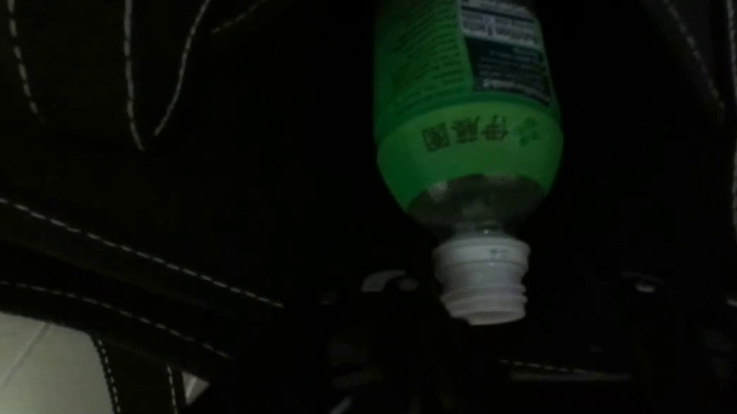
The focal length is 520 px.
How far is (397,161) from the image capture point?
0.145 m

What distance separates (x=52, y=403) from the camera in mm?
248

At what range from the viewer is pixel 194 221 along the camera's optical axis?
0.505ft

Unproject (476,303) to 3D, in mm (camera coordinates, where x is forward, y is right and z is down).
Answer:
(130, 28, 25)

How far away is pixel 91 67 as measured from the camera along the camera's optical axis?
143 millimetres

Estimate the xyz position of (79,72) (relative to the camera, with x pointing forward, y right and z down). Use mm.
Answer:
(143, -77, -36)

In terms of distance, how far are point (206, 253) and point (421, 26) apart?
9.1cm

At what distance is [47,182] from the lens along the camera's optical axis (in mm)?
140

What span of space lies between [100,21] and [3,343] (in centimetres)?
18.7

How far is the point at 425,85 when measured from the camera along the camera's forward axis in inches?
5.62

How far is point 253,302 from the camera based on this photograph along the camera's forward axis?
0.498 feet

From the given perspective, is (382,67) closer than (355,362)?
No

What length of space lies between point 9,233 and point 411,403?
112 mm

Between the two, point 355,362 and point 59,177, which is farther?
point 59,177

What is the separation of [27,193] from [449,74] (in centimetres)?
11.4

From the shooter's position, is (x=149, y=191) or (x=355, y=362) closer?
(x=355, y=362)

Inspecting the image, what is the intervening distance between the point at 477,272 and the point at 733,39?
3.89 inches

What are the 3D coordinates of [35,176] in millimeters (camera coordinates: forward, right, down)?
(140, -86, -8)

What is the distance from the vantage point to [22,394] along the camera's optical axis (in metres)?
0.246

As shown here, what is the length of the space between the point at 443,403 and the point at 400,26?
4.45 inches

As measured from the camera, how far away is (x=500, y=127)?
0.447 ft
